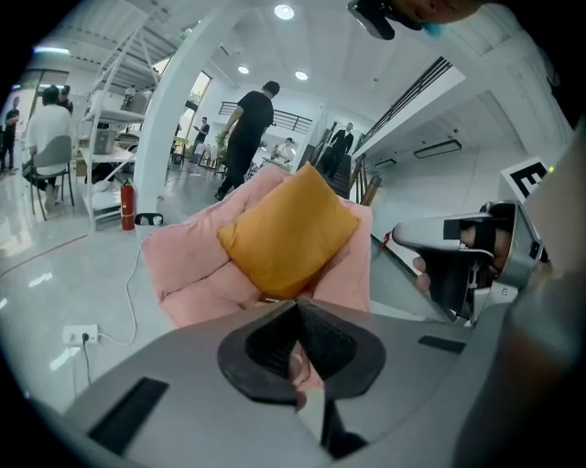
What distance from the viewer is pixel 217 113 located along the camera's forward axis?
14.036 ft

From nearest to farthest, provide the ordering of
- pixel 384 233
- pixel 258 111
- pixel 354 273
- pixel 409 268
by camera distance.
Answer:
pixel 354 273, pixel 258 111, pixel 409 268, pixel 384 233

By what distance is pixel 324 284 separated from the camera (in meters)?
0.458

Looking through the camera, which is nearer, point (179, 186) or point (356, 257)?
point (356, 257)

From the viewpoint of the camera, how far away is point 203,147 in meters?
3.289

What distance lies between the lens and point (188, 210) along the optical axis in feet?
3.551

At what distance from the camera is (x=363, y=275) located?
42.8 cm

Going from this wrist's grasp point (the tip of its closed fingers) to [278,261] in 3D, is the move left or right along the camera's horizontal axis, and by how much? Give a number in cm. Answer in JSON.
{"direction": "left", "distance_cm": 5.6}

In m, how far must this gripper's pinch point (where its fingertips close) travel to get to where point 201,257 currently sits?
0.355

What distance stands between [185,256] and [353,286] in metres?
0.476

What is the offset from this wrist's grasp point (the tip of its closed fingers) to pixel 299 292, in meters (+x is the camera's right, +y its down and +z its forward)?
(0.016, 0.169, 0.391)

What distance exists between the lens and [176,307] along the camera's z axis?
25.3 centimetres

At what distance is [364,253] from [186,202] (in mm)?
1614

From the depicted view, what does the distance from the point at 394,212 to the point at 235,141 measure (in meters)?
3.837

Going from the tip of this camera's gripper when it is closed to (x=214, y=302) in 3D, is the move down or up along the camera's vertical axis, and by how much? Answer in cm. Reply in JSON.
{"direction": "down", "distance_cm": 13.4}

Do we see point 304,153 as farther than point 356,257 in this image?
Yes

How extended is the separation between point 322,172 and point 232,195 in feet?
12.380

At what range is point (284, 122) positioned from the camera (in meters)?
4.951

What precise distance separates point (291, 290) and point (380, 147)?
398.1 centimetres

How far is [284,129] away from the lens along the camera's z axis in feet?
16.494

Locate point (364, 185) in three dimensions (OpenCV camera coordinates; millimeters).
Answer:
(1568, -1068, 2766)

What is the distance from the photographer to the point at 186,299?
0.908 feet

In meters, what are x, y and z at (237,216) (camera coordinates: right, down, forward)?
(-0.211, -0.066, 0.502)

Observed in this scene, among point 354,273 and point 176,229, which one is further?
point 354,273

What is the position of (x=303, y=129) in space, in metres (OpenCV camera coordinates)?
(0.423, -4.410, 5.045)

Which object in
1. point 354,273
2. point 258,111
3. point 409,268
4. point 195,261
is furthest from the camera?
point 409,268

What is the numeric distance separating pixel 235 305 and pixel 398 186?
179.02 inches
